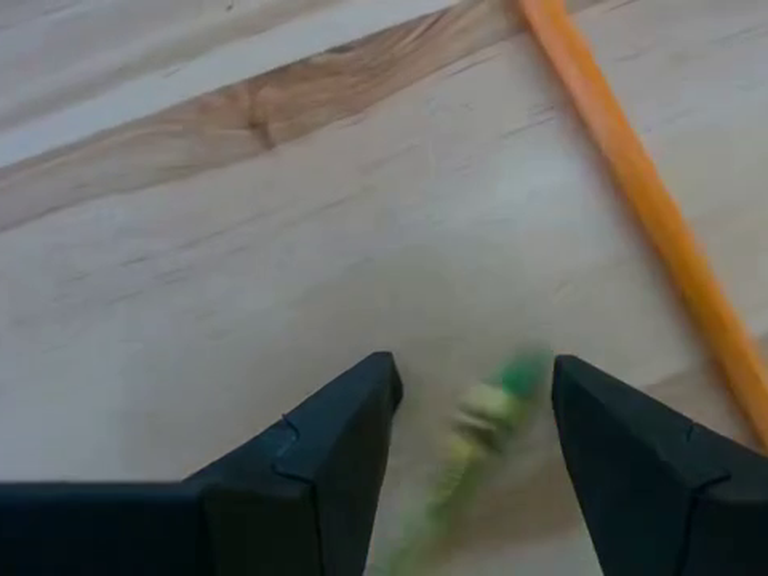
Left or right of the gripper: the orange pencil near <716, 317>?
right
